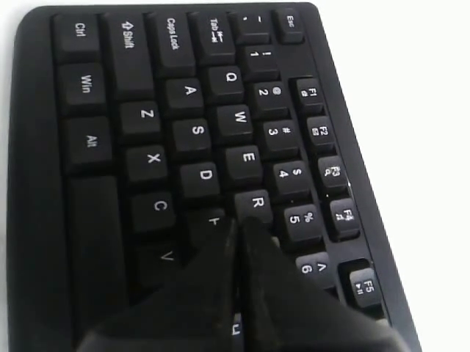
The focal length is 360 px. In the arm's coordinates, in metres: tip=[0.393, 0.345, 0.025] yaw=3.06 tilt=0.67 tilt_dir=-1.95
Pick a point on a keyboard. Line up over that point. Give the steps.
Keyboard: at (162, 119)
Where the gripper would land: (227, 263)
Gap right in the picture ≈ -0.028 m
Gap up in the picture ≈ 0.057 m
Picture right, in the arm's axes = (cos(yaw), sin(yaw)) = (cos(3.06), sin(3.06)) = (-0.997, 0.082)
Picture up, in the arm's axes = (-sin(yaw), cos(yaw)) = (-0.082, -0.997)
Move = gap right × picture right + gap up × picture up = -0.028 × (-0.997, 0.082) + 0.057 × (-0.082, -0.997) = (0.023, -0.059) m
Goal = tip + move = (0.393, 0.345) + (0.023, -0.059) = (0.416, 0.286) m
Length of the move = √(0.023² + (-0.059)²) = 0.063 m
Already lined up (within 0.02 m)? 0.063 ≥ 0.02, so no
